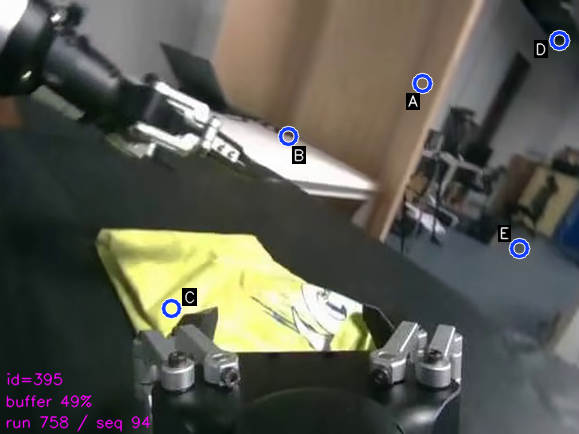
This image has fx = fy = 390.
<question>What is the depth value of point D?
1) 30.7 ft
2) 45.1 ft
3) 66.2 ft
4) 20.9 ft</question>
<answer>4)</answer>
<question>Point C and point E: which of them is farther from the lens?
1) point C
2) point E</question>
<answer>2)</answer>
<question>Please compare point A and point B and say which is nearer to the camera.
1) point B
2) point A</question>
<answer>2)</answer>
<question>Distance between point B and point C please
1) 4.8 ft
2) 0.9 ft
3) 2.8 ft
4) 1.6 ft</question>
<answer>1)</answer>
